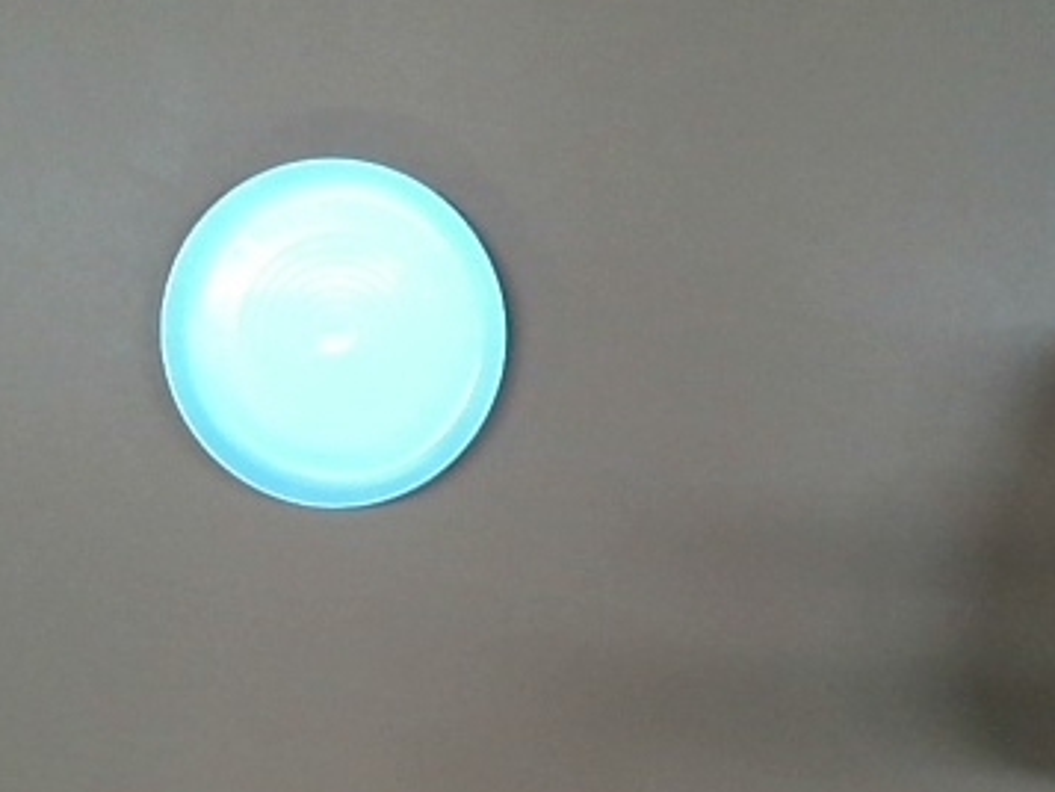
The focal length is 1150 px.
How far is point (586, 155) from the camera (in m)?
0.618
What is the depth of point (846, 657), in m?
0.656
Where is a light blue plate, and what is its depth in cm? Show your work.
Location: (329, 305)
Edges: (333, 161), (333, 506)
Size in the image = 506 - 161 = 345 px
Real size ~ 18.4 cm
Depth = focal length * real size / size in the image = 1150 * 18.4 / 345 = 61.3 cm
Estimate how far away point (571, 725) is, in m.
0.661
